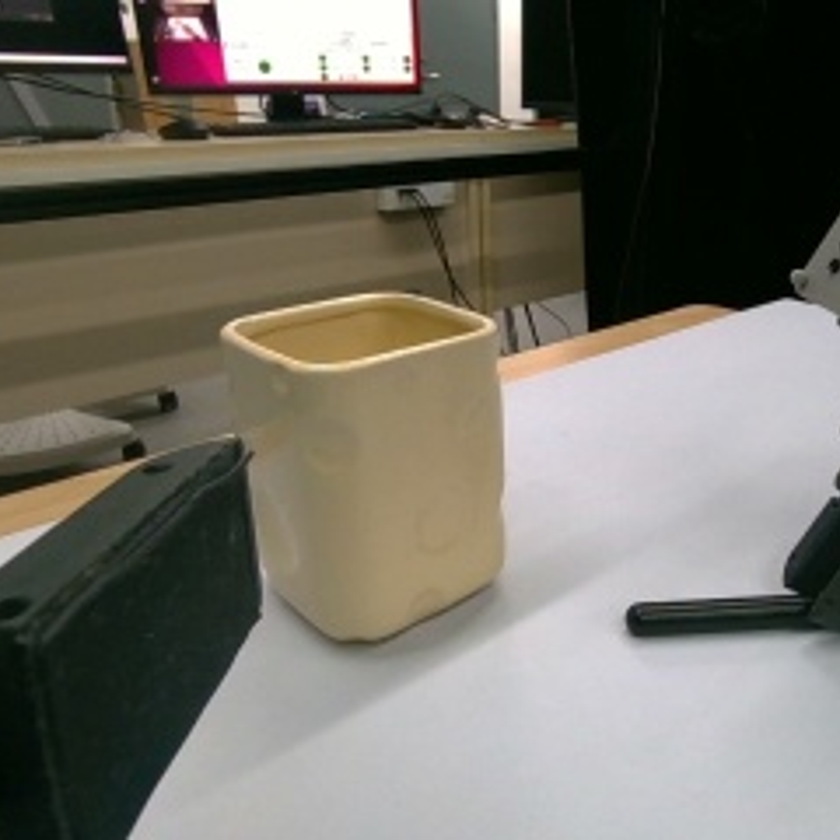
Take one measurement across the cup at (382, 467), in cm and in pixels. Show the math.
Actual size ≈ 13.2 cm
Endpoints: (350, 295), (412, 625)
Size in the image = √((412 - 350)² + (625 - 295)²) = 336 px
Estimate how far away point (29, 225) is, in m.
1.200
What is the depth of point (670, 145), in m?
1.589
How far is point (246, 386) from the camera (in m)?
0.256
